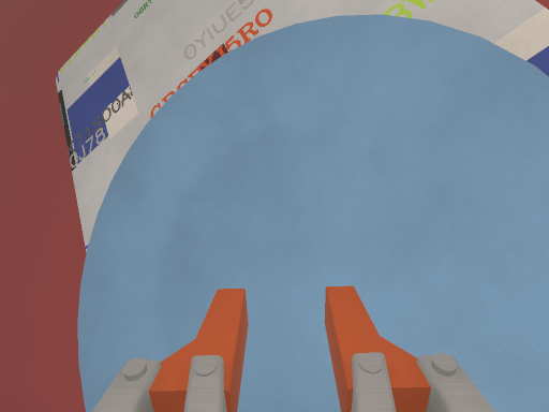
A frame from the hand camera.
Straight-line range from the fingertips to the plate at (335, 199): 7.0 centimetres.
From the current fingertip position, pixel (370, 100) is reached by moving 4.1 centimetres right, 5.5 centimetres up and 8.0 centimetres forward.
To center pixel (356, 203) on the tool axis, the gripper moves 3.4 centimetres right and 1.1 centimetres up.
The gap between the jaw tips and pixel (298, 225) is about 6.4 centimetres.
